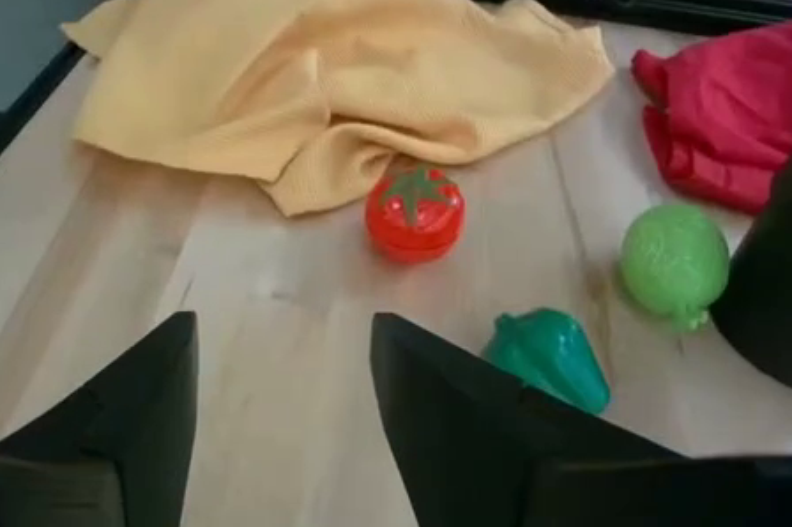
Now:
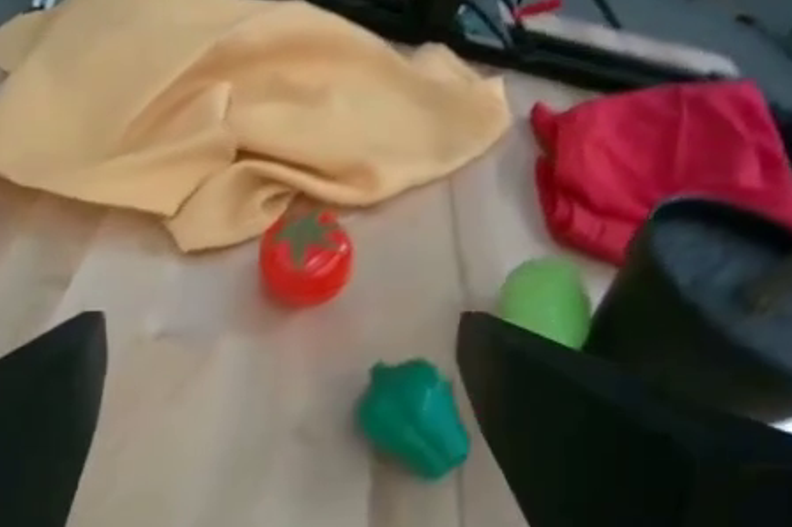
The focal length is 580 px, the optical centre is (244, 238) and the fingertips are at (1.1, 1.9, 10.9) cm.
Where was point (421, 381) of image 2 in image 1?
[554, 329]
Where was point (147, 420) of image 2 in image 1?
[270, 376]
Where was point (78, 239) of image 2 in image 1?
[185, 208]
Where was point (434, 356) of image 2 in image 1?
[559, 306]
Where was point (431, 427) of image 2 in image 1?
[568, 375]
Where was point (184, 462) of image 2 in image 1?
[311, 416]
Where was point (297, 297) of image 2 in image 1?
[410, 254]
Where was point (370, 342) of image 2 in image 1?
[488, 295]
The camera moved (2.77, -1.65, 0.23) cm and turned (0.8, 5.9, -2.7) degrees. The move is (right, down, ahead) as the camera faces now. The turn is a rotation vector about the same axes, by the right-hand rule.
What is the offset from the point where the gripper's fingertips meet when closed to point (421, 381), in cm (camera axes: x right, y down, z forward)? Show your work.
Match in image 1: (554, 329)
Lens distortion: small
Without the rotation = (554, 329) rotated by (-0.8, -5.9, 2.7) degrees = (477, 345)
Shift in x = 477 - 421 = 56 px
Pixels from centre = 477 - 244 = 233 px
Depth = (focal length · move right - pixels from centre · move ahead) / shift = (580 · 2.77 - 233 · 0.23) / 56 = (1606.6 - 53.59) / 56 = 1553.01 / 56 = 27.7 cm
Right of the camera = (x - centre x) · depth / focal length = (421 - 244) · 27.7 / 580 = 8.5 cm
Down from the camera = (y - centre y) · depth / focal length = (381 - 238) · 27.7 / 580 = 6.8 cm
From the fingertips = (right, down, depth) - fingertips = (8.5, 6.8, 27.7) - (1.1, 1.9, 10.9) = (7.4, 4.9, 16.8) cm
Between the fingers? no
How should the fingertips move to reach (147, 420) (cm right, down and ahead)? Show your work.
Match in image 1: (270, 376)
Lens distortion: small
Without the rotation = (270, 376) rotated by (-0.8, -5.9, 2.7) degrees = (203, 384)
Shift in x = 203 - 147 = 56 px
Pixels from centre = 203 - 244 = -41 px
Depth = (focal length · move right - pixels from centre · move ahead) / shift = (580 · 2.77 - (-41) · 0.23) / 56 = (1606.6 - (-9.43)) / 56 = 1616.03 / 56 = 28.9 cm
Right of the camera = (x - centre x) · depth / focal length = (147 - 244) · 28.9 / 580 = -4.8 cm
Down from the camera = (y - centre y) · depth / focal length = (420 - 238) · 28.9 / 580 = 9.1 cm
From the fingertips = (right, down, depth) - fingertips = (-4.8, 9.1, 28.9) - (1.1, 1.9, 10.9) = (-5.9, 7.2, 18.0) cm
Between the fingers? no
